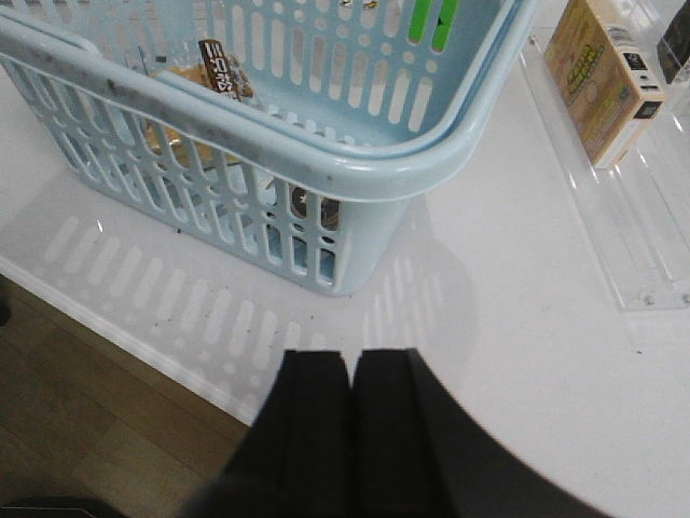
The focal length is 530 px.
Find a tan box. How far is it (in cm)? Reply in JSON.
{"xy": [611, 94], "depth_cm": 44.8}
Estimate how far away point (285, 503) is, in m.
0.070
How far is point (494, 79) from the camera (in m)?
0.259
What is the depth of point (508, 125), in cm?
50.9
